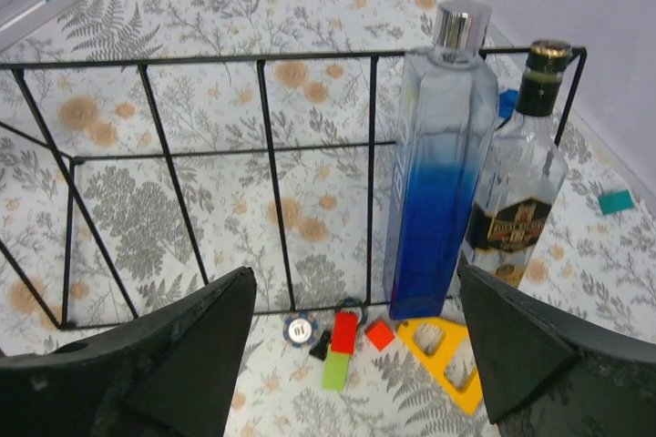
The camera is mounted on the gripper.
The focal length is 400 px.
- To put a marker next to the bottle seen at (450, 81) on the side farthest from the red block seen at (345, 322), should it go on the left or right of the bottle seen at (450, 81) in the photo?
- right
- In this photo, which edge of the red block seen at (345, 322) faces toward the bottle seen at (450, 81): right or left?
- right
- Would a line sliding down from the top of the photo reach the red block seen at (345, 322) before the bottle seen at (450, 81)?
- no
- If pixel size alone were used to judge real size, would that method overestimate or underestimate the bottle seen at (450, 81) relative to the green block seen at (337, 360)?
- overestimate
